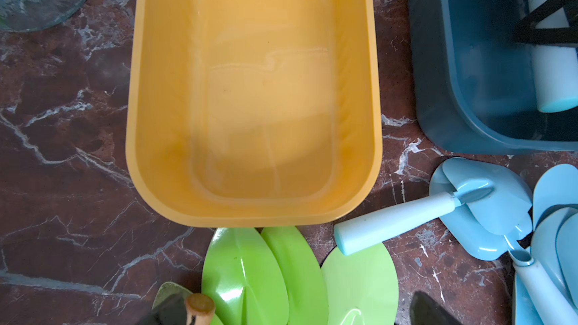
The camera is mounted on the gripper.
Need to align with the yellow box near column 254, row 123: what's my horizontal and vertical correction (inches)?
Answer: Left by 1.6in / up by 1.4in.
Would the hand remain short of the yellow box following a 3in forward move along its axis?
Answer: Yes.
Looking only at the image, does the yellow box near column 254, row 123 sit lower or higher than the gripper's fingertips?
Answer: Higher.
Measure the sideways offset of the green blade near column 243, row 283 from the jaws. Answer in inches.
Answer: Left by 1.8in.
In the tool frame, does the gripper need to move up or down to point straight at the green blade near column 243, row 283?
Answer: Down.
